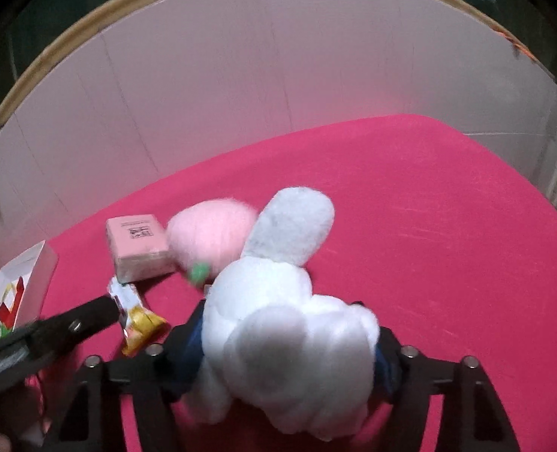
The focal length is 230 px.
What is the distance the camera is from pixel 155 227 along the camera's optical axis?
18.6 centimetres

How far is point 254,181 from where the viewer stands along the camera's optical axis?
0.793ft

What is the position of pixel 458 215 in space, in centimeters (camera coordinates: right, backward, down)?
(15.5, -15.7, -1.3)

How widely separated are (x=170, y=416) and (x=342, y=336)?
2.39 inches

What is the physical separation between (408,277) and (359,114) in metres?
0.28

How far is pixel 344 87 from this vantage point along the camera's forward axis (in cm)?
27.8

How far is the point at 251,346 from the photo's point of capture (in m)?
0.07

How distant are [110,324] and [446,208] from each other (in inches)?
10.71

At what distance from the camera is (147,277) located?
0.16m

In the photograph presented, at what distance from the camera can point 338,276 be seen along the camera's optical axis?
145mm

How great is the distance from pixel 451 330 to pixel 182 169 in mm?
350

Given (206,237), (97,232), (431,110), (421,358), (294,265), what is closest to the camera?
(421,358)

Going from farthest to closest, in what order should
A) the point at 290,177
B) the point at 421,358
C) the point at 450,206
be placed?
the point at 290,177 → the point at 450,206 → the point at 421,358

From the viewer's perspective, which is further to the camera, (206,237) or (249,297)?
(206,237)

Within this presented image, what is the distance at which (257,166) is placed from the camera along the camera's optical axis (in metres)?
0.26

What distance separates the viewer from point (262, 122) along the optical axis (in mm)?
294

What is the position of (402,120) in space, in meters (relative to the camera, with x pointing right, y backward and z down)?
(0.196, -0.304, -0.172)

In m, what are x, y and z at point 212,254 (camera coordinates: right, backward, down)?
(-0.038, -0.130, 0.017)

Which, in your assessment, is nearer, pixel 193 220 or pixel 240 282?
pixel 240 282

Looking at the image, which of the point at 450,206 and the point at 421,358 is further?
the point at 450,206

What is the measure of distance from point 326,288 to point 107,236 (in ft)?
0.61

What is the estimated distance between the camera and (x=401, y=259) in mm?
143

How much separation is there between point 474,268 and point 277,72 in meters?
0.30
